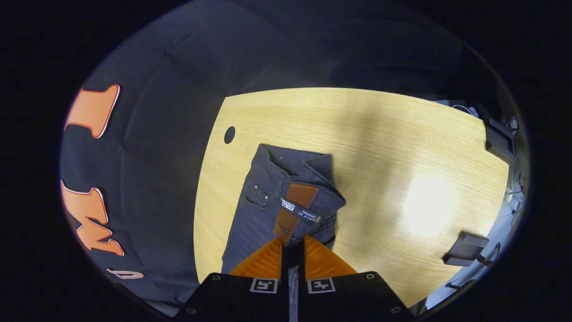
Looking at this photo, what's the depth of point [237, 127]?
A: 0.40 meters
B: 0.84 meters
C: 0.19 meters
A
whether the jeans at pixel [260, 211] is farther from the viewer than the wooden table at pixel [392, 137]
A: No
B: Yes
B
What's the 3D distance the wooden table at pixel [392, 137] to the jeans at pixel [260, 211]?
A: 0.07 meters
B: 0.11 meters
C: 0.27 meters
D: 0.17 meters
C
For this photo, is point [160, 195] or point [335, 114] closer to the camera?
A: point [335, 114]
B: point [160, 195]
A
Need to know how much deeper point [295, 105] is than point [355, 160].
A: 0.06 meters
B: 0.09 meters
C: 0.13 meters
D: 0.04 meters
B
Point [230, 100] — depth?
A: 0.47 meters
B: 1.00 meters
A
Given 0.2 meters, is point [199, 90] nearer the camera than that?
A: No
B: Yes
A
